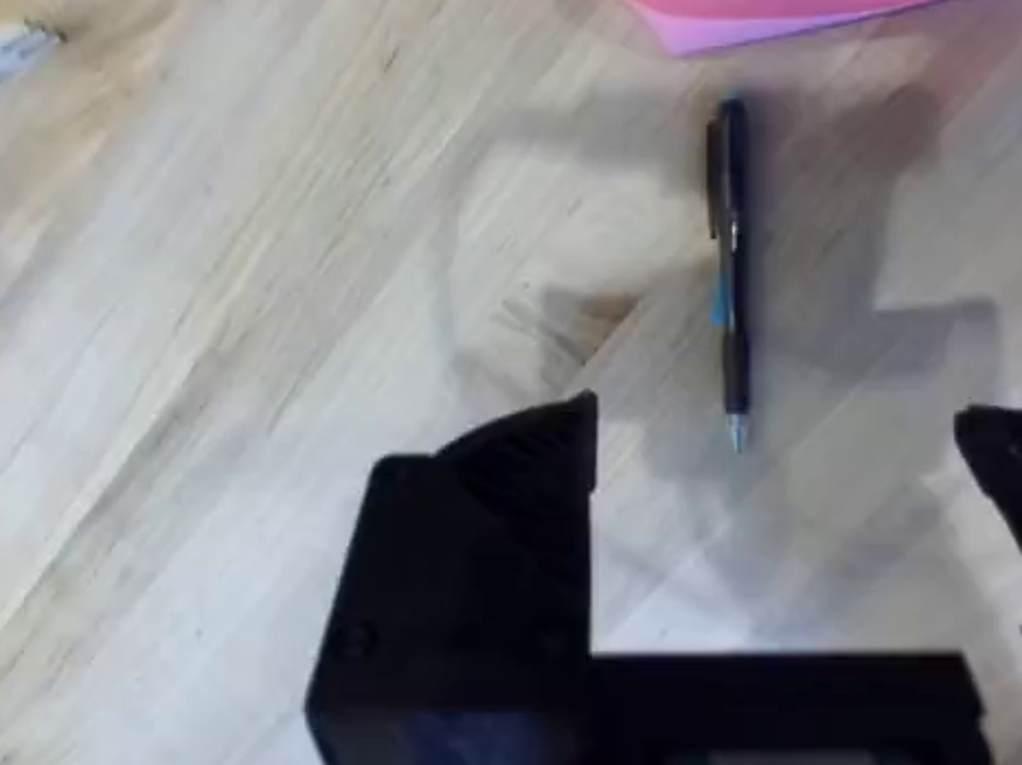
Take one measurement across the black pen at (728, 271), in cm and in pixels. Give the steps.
Physical span: about 12.9 cm
Edges: (728, 99), (728, 417)
Span in pixels = 417 - 99 = 318 px
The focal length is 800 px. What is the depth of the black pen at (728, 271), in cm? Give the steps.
Depth = focal length * physical span / span in pixels = 800 * 12.9 / 318 = 32.5 cm
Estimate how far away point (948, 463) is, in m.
0.339
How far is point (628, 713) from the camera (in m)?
0.099
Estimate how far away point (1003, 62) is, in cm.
31.2
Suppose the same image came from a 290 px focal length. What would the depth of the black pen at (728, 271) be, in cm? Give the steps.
Depth = focal length * physical span / span in pixels = 290 * 12.9 / 318 = 11.8 cm
